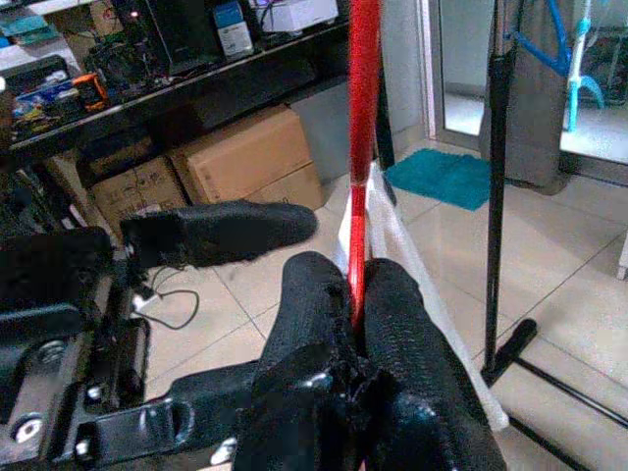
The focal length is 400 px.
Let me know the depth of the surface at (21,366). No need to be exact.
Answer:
Looks like 10 cm.
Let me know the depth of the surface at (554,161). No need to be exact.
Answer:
Looks like 119 cm.
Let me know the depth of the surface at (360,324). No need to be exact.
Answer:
Looks like 8 cm.
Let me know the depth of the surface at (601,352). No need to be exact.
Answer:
Looks like 90 cm.
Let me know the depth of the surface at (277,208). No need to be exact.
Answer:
Looks like 17 cm.
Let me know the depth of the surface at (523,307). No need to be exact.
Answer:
Looks like 101 cm.
